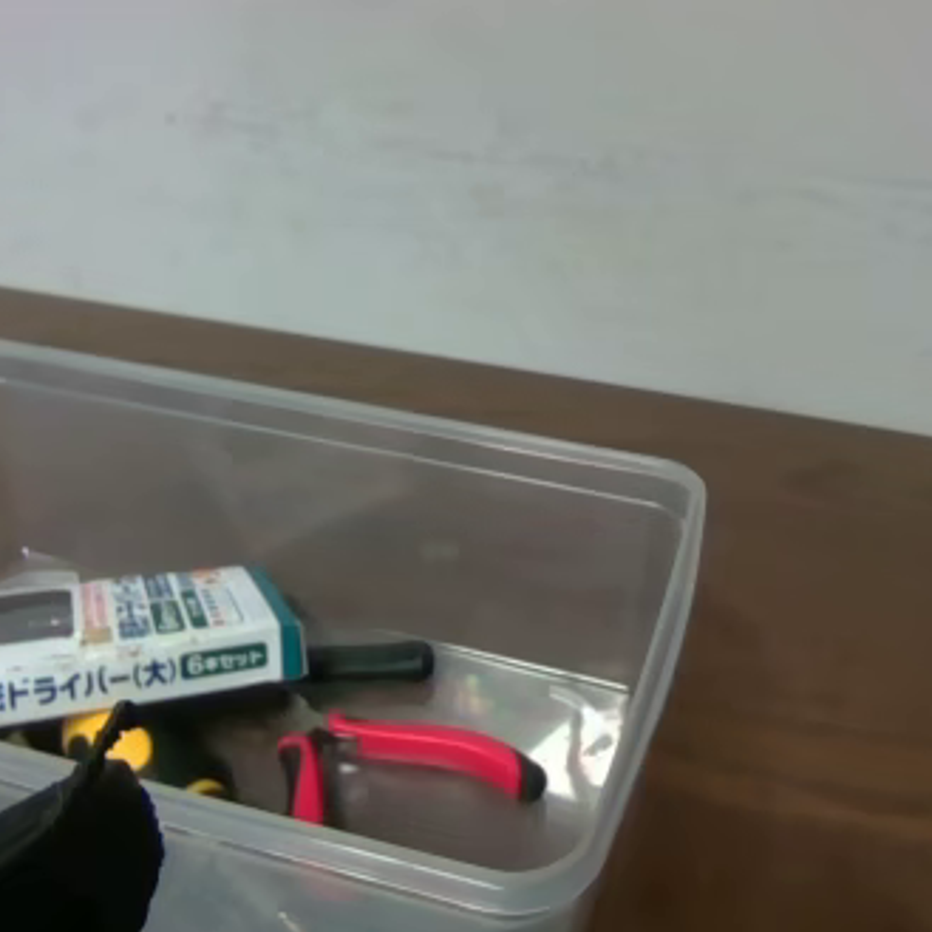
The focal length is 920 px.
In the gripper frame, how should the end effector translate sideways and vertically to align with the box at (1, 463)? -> left by 10 in; down by 3 in
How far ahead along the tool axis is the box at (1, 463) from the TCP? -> approximately 11 in
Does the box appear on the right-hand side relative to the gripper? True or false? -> false
